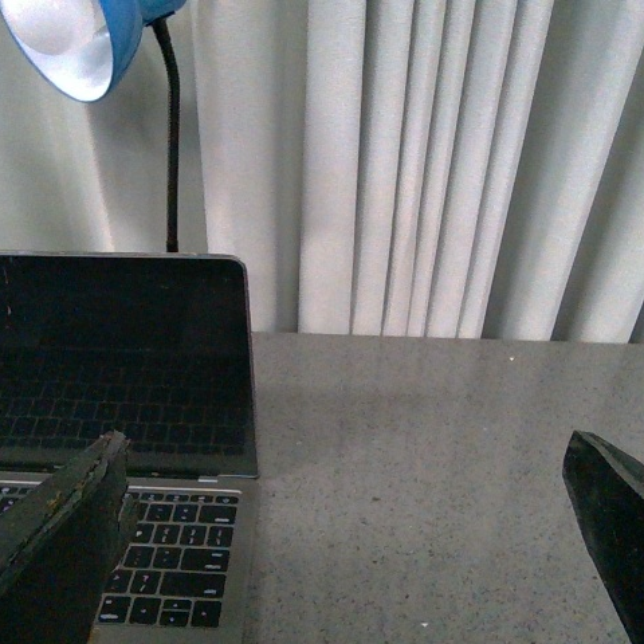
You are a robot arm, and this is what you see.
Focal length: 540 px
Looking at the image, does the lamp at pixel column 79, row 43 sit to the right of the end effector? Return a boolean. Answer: false
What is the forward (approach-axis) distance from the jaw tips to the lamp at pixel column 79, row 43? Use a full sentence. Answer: Along the tool axis, the lamp at pixel column 79, row 43 sits beyond the tool tip by 32.4 centimetres.
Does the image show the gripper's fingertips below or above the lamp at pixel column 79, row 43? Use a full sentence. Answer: The gripper's fingertips appear below the lamp at pixel column 79, row 43 in the image.
